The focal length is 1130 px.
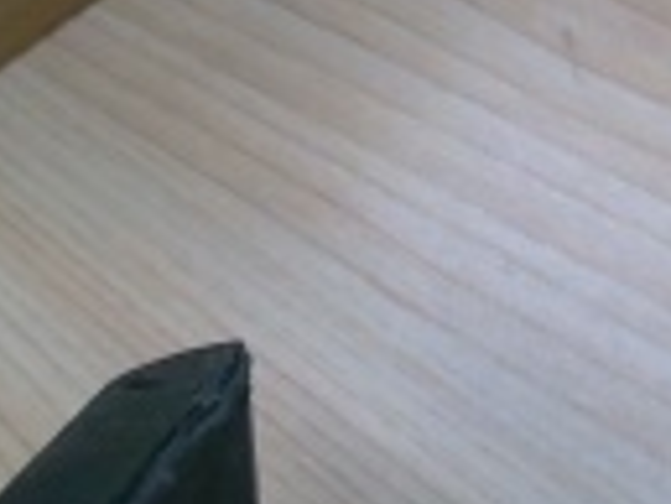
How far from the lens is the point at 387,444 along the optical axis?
0.13m

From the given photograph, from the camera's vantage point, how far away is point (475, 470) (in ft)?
0.41

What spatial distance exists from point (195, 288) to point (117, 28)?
0.151 feet

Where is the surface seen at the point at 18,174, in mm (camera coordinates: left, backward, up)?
(40, -157, 10)

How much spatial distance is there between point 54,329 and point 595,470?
6.7 centimetres

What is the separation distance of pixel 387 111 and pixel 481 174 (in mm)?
17

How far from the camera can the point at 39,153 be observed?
0.519ft

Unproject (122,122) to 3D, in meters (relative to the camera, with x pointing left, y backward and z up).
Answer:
(0.027, -0.160, 0.017)

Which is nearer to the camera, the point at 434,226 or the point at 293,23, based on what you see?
the point at 434,226

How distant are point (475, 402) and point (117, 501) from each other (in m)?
0.07

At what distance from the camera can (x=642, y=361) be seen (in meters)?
0.13

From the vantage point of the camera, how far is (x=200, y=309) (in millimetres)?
142

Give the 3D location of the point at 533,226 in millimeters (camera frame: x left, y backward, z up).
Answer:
(-25, -142, 3)

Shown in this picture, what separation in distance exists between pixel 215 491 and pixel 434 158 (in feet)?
0.25

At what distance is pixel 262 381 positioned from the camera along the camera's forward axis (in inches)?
5.34

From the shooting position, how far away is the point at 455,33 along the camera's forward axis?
162mm

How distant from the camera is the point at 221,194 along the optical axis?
15.1 centimetres

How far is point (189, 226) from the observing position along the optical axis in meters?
0.15
